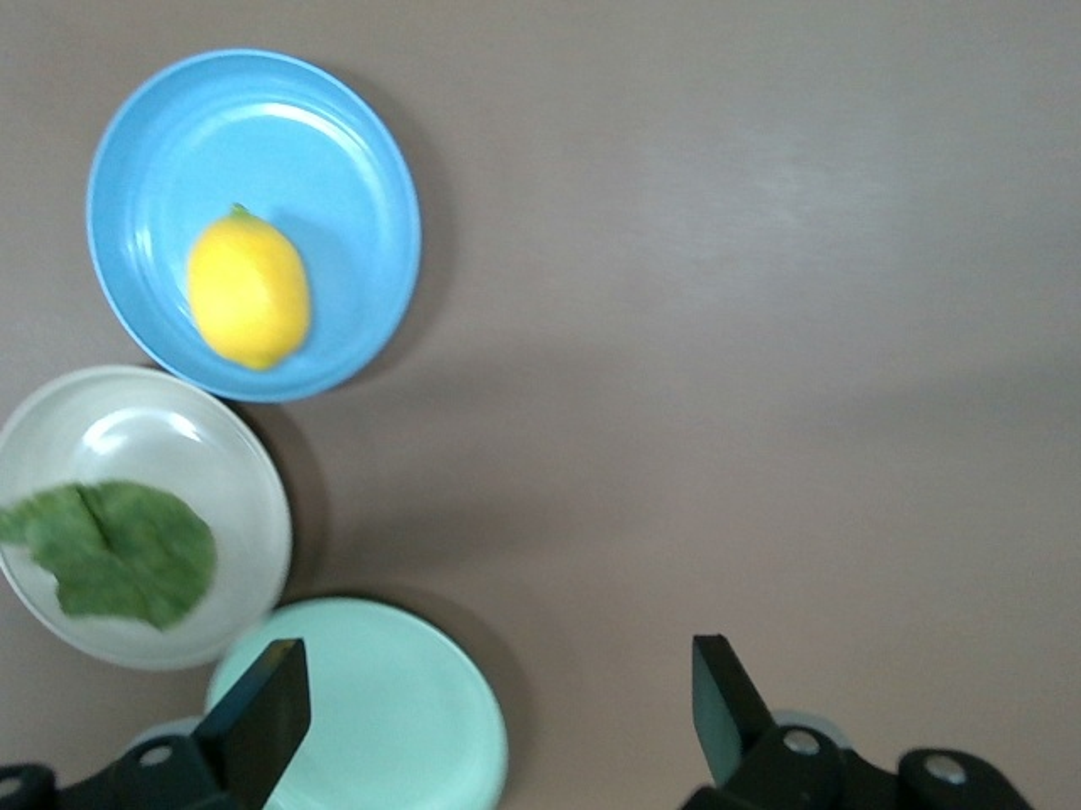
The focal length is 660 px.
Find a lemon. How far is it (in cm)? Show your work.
Location: (249, 299)
Opposite edges: (203, 337), (294, 246)
Apparent size = √((294 − 203)² + (337 − 246)²) = 129 px
Physical size ≈ 6.9 cm
Distance from the camera = focal length × physical size / apparent size = 660 × 6.9 / 129 = 35.3 cm
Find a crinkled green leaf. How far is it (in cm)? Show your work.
Location: (129, 552)
Opposite edges: (96, 615), (116, 482)
Apparent size = √((116 − 96)² + (615 − 482)²) = 134 px
Physical size ≈ 9.2 cm
Distance from the camera = focal length × physical size / apparent size = 660 × 9.2 / 134 = 45.3 cm
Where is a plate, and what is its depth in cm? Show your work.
Location: (260, 130)
Opposite edges: (253, 51), (253, 400)
Apparent size = 400 − 51 = 349 px
Physical size ≈ 19.8 cm
Distance from the camera = focal length × physical size / apparent size = 660 × 19.8 / 349 = 37.4 cm
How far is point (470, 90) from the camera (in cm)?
38.1
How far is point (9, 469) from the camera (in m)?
0.412
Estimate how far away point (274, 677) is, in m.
0.130
